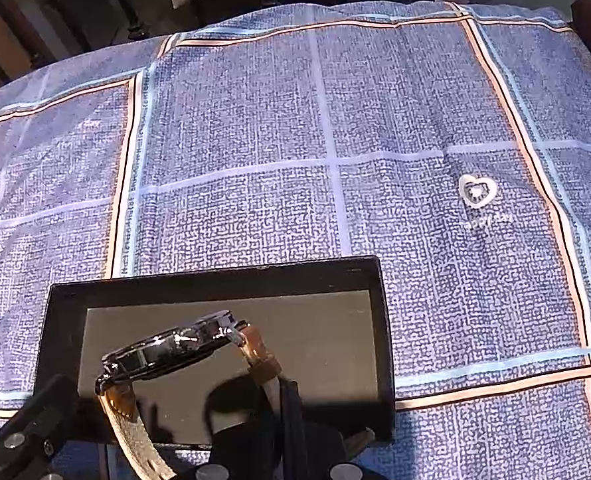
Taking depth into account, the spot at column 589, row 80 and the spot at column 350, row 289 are 316 mm apart.
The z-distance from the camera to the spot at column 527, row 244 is 234 mm.
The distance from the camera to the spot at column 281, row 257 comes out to 263 mm.
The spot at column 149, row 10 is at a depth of 1305 mm.
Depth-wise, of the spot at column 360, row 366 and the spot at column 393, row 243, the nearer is the spot at column 360, row 366.
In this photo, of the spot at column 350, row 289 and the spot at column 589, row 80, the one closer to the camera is the spot at column 350, row 289.
